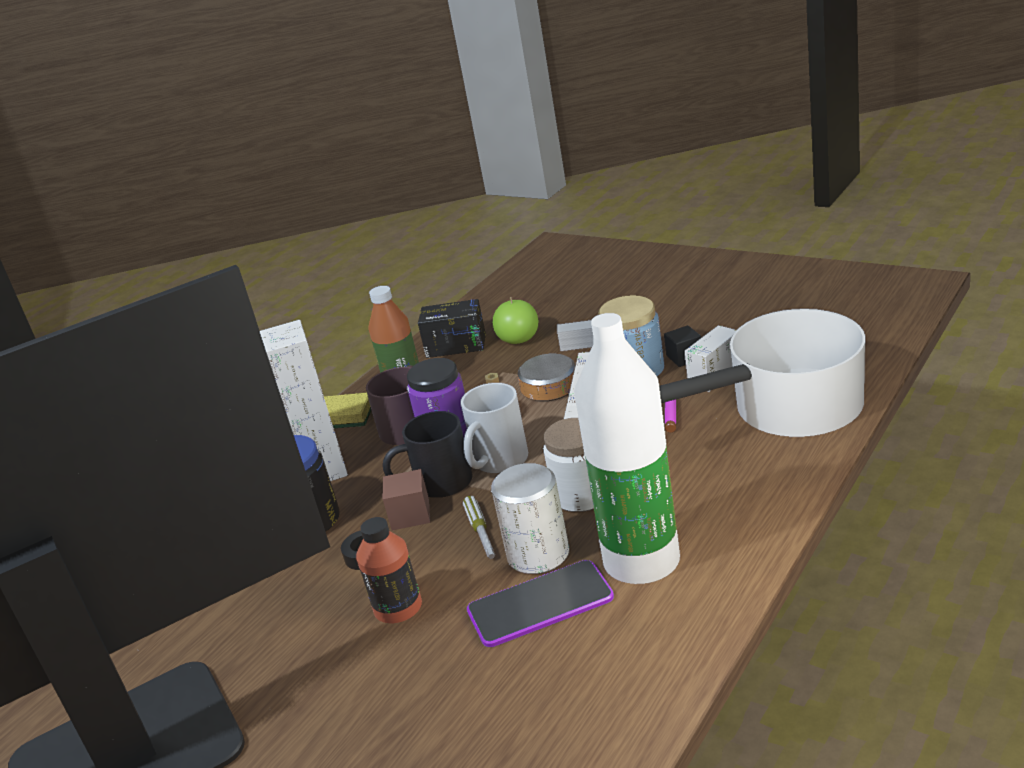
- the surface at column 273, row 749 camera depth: 1.13 meters
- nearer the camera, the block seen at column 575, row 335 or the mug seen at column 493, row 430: the mug
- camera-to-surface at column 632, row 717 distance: 1.08 meters
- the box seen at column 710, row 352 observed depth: 1.53 meters
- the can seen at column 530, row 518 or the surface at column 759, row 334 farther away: the surface at column 759, row 334
